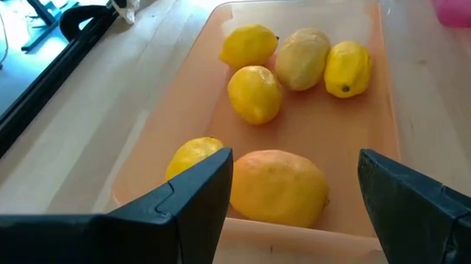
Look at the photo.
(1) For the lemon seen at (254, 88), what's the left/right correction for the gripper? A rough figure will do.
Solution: 27 millimetres left, more or less.
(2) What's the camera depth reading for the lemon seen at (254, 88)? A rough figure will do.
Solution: Approximately 255 millimetres.
